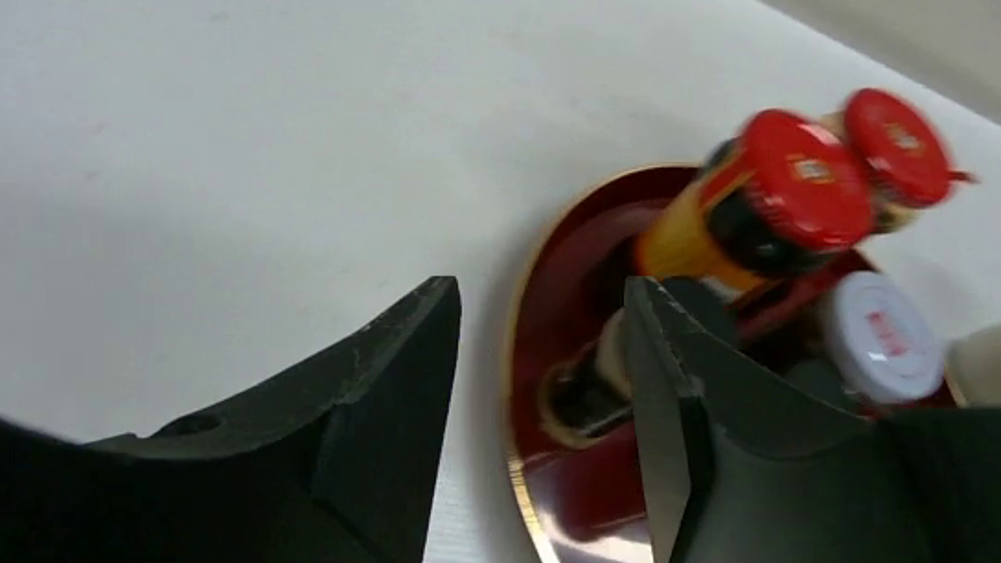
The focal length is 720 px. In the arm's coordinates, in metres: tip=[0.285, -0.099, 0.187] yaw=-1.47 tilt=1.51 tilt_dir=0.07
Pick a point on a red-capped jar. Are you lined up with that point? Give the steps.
Red-capped jar: at (900, 151)
Going straight down, the gripper lands at: (338, 494)
Offset right in the picture: about 0.197 m
Offset up in the picture: about 0.140 m
Picture right, in the arm's axes = (cos(yaw), sin(yaw)) = (cos(-1.47), sin(-1.47)) = (0.101, -0.995)
Picture up, in the arm's axes = (-sin(yaw), cos(yaw)) = (0.995, 0.101)
Move = offset right * picture right + offset up * picture up = 0.197 * (0.101, -0.995) + 0.140 * (0.995, 0.101) = (0.159, -0.182) m
Target = tip + move = (0.285, -0.099) + (0.159, -0.182) = (0.444, -0.281) m
Length of the move = sqrt(0.159^2 + (-0.182)^2) = 0.242 m
Lined up (within 0.02 m)? 0.242 >= 0.02, so no
